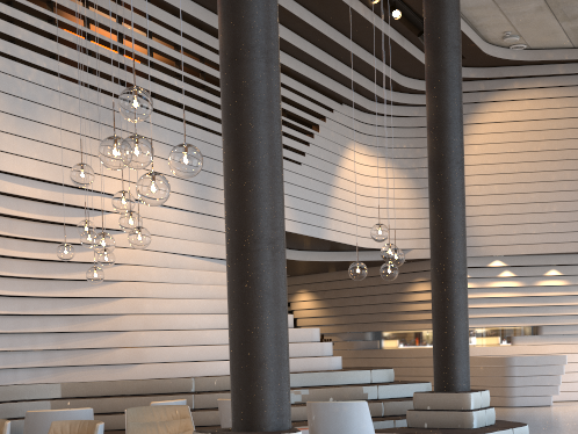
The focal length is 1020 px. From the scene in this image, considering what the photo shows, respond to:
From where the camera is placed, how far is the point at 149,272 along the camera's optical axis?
11535 millimetres

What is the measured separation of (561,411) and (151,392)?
315 inches

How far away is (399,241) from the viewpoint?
60.1 feet

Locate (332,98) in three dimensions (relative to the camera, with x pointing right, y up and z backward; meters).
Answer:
(0.72, 1.91, -17.13)

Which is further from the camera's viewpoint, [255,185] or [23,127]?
[23,127]

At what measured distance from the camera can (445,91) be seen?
10513 millimetres

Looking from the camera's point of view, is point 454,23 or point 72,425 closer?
point 72,425

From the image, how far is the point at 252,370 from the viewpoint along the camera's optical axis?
621cm

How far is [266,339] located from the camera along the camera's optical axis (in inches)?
245

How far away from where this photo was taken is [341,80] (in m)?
16.8

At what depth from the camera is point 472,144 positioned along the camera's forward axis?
60.4ft

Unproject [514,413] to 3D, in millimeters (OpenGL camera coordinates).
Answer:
(3660, -3161, -16184)

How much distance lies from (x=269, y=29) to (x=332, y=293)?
49.5 feet

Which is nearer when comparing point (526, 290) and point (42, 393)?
point (42, 393)

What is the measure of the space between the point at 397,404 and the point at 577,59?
869 cm

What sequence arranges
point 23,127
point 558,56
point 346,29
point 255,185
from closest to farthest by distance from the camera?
1. point 255,185
2. point 23,127
3. point 346,29
4. point 558,56

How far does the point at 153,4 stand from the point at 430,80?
3.67 meters

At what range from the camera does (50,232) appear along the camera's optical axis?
1044cm

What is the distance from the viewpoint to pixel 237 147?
21.0 ft

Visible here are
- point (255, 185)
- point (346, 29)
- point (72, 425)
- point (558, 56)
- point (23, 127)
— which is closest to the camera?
point (255, 185)

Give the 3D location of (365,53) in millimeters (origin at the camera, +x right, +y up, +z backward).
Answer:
(1189, 2486, -16331)

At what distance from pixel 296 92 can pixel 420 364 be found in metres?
6.34

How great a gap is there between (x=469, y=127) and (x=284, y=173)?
15.5 ft
